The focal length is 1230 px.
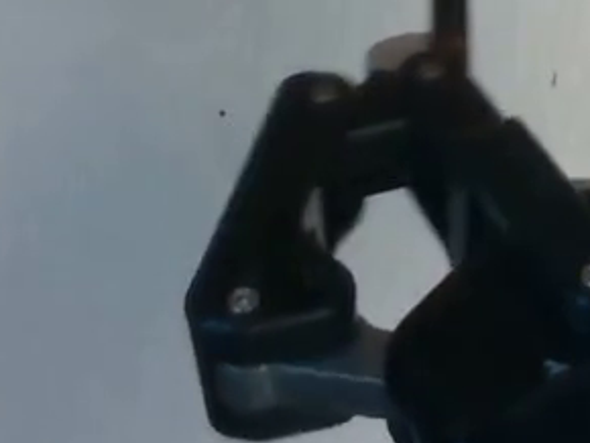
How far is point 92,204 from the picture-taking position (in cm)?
46.5

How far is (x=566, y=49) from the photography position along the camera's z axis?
413 millimetres

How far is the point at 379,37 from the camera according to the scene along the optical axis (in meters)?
0.419

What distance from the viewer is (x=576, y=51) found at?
412 mm

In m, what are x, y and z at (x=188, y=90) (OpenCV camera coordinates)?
(-0.037, -0.046, 0.438)

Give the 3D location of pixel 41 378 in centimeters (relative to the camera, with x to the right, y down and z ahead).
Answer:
(-9.9, 6.2, 50.6)

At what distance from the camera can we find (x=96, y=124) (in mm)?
449

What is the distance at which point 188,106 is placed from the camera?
441 millimetres

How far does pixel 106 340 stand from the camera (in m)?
0.494

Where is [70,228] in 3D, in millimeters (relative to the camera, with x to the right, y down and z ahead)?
(-82, 2, 471)

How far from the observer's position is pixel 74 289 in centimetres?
48.4

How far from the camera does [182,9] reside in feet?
1.390
